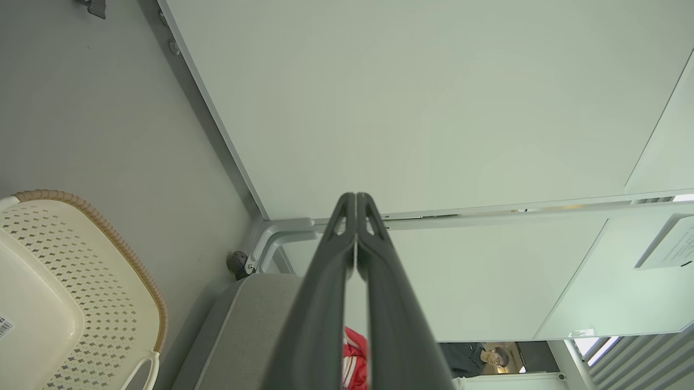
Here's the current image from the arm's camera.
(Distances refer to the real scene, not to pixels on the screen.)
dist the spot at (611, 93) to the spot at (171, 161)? About 105.2 centimetres
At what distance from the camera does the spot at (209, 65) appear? About 61.8 centimetres
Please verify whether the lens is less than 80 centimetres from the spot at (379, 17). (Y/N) Y
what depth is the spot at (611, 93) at About 58.9 centimetres
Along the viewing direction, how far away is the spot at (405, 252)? About 101.1 centimetres
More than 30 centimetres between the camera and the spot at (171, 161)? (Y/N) Y
